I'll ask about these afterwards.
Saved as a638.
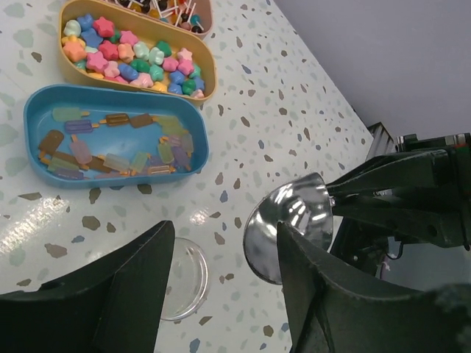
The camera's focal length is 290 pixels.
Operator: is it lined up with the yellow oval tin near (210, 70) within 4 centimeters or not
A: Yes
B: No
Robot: B
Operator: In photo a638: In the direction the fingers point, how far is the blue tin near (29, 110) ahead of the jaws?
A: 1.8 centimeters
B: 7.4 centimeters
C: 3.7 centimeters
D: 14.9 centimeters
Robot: D
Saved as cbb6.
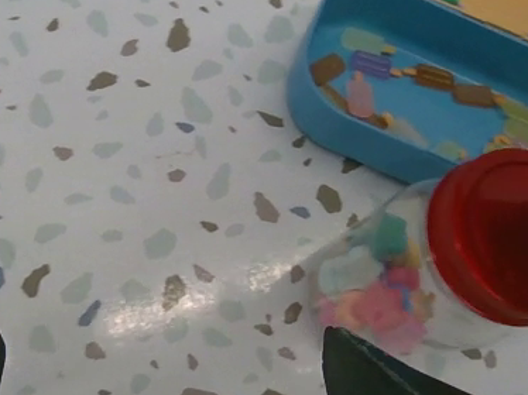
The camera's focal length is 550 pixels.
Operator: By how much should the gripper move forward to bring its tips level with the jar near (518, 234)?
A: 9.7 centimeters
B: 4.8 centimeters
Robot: B
